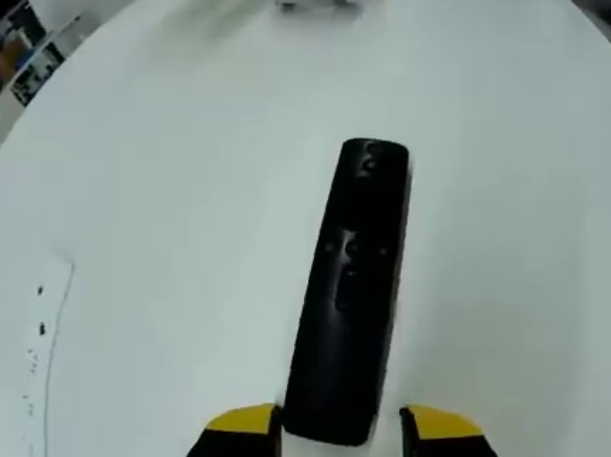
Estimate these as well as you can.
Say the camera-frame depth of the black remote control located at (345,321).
Somewhere near 136 mm.
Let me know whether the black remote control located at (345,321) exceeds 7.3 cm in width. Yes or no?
no
